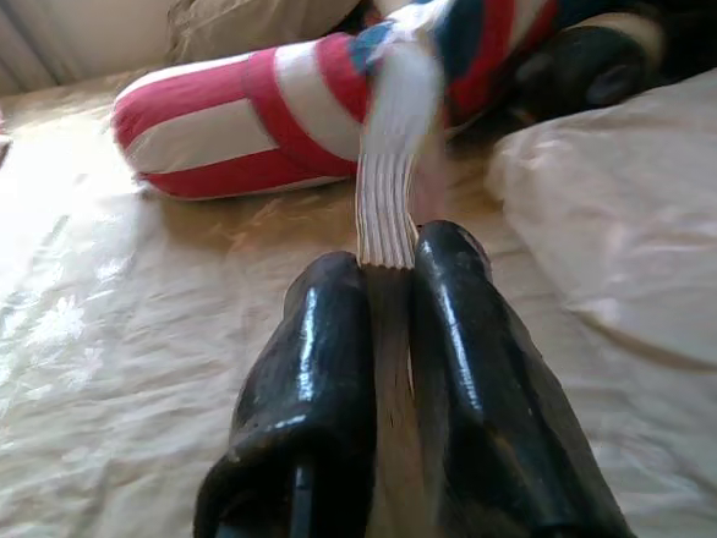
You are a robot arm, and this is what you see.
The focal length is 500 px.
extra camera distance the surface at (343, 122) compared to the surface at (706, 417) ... 320 mm.
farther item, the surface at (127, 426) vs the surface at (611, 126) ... The surface at (611, 126).
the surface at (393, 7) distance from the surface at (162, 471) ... 997 mm.
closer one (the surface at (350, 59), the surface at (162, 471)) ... The surface at (162, 471).
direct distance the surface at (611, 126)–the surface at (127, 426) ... 683 mm.
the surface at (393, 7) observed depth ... 1060 mm.
